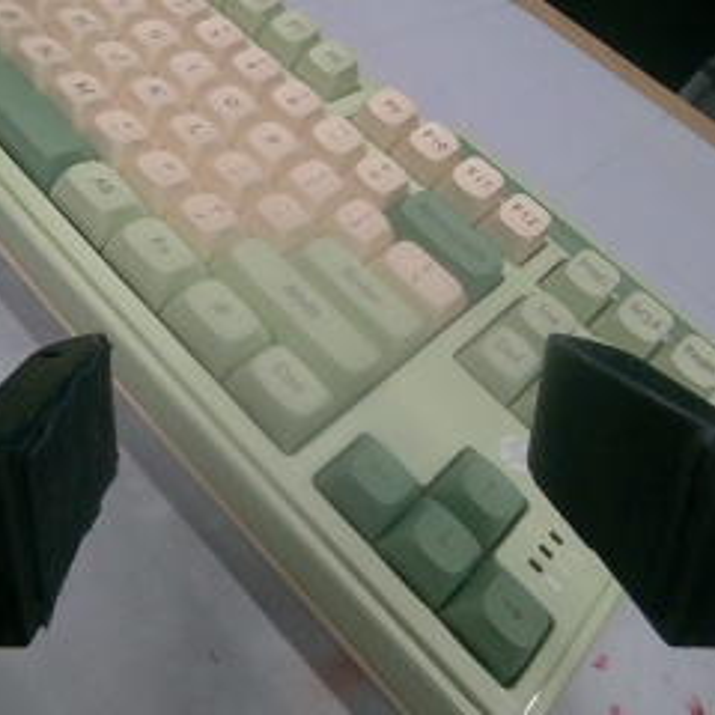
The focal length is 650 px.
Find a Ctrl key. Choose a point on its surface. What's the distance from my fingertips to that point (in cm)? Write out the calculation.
Where the fingertips would meet: pixel (324, 395), depth ≈ 11.2 cm
Ctrl key: pixel (275, 388), depth ≈ 14.7 cm
Ahead = object depth − fingertip depth = 14.7 − 11.2 = 3.5 cm
Right of the fingertips ≈ -0.8 cm
Down from the fingertips ≈ 0.1 cm
Total distance = √(ahead² + right² + down²) = √(3.5² + (-0.8)² + 0.1²) = 3.6 cm
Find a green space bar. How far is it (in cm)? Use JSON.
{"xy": [7, 108], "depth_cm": 17.4}
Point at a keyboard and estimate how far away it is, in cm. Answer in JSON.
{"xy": [323, 275], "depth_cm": 17.0}
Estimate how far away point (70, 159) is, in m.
0.17
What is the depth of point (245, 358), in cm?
15.4
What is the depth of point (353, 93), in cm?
22.7
